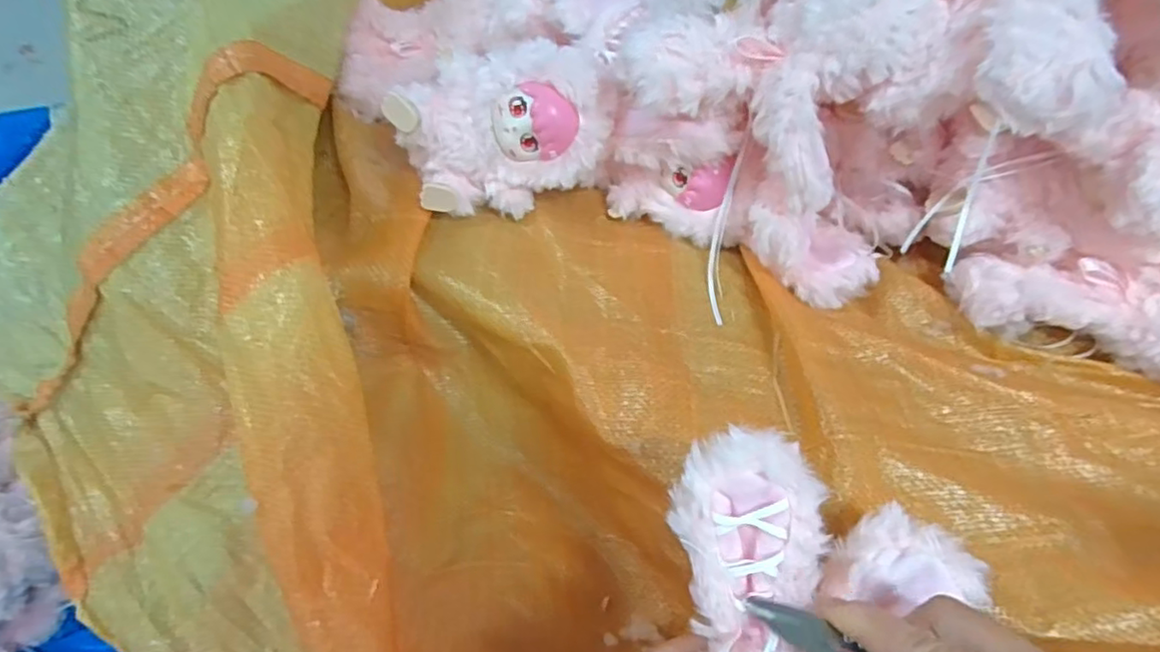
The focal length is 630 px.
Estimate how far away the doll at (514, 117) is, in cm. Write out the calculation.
Edge pixels: (382, 111), (616, 111)
Actual span ≈ 16.0 cm
Span in the image = 616 - 382 = 234 px
Depth = focal length × actual span / span in the image = 630 × 16.0 / 234 = 43.1 cm
